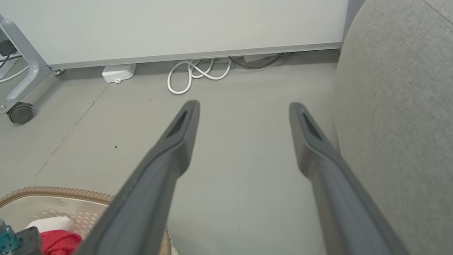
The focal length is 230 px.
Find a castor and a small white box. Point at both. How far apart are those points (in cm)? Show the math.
Castor: at (20, 112), depth: about 64.7 cm
Small white box: at (119, 72), depth: about 74.6 cm
Difference in the image plane: about 27.8 cm
Depth difference = 74.6 - 64.7 = 9.9 cm
Total distance = sqrt(difference in the image plane^2 + depth difference^2) = sqrt(27.8^2 + 9.9^2) = 29.5 cm
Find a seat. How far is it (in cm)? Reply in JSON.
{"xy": [439, 117], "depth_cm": 14.0}
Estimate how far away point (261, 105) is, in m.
0.598
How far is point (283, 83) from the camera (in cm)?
64.6
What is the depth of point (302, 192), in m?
0.421
